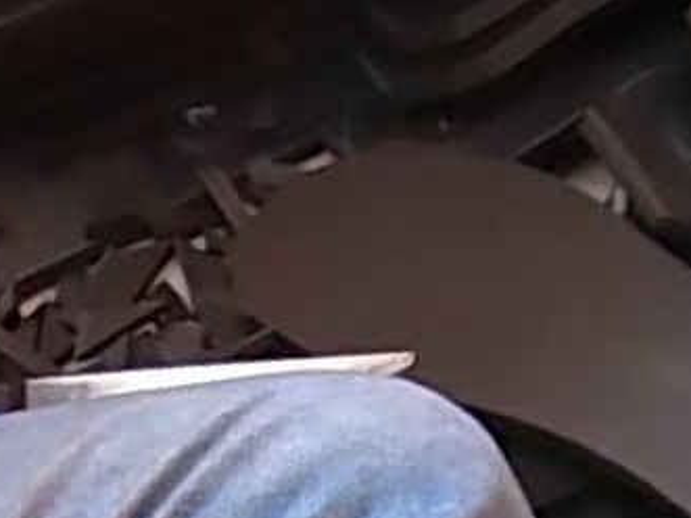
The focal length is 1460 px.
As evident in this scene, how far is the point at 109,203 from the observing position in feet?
1.928

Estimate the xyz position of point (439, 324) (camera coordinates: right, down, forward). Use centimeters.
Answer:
(3.2, 2.3, 51.2)

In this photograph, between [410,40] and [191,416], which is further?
[410,40]

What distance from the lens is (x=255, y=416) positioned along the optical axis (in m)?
0.398

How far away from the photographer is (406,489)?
0.385 m

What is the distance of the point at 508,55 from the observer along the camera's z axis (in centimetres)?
57.6

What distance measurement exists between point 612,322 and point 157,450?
17.0cm

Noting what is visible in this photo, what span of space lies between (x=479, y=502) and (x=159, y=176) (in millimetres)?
260

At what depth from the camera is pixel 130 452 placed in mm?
395

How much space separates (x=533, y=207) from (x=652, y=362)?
0.083 m

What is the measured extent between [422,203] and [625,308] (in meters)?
0.096

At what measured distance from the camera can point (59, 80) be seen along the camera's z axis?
1.915 ft

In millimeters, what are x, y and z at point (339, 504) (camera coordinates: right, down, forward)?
(-2, 64, 380)

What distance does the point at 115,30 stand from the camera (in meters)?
0.573

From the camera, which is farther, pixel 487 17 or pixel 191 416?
pixel 487 17

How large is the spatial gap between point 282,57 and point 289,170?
0.055 m

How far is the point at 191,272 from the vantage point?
587mm

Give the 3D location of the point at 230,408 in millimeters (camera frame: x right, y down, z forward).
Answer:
(-32, 41, 404)

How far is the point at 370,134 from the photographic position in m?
0.599

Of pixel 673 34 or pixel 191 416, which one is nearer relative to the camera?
pixel 191 416

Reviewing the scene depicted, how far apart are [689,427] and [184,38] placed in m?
0.252
